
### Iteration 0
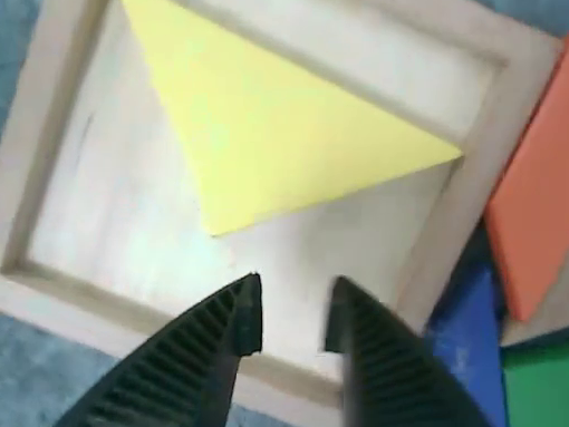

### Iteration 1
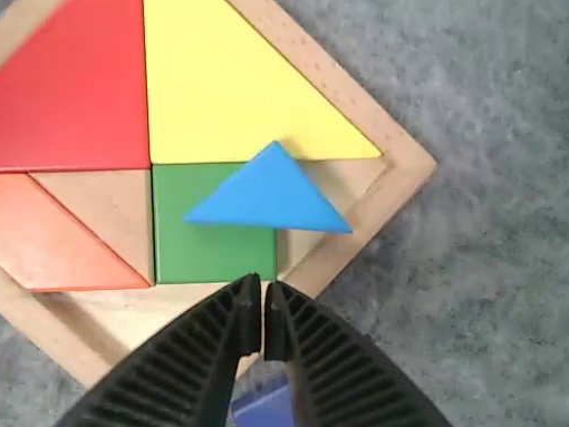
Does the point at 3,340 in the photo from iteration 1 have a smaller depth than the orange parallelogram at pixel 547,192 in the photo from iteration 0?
Nope.

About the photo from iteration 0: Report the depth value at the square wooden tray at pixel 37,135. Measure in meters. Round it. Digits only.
0.14

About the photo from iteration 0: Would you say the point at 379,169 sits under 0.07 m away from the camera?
Nope.

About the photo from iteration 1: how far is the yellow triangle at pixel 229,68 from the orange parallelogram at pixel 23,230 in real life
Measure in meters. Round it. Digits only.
0.08

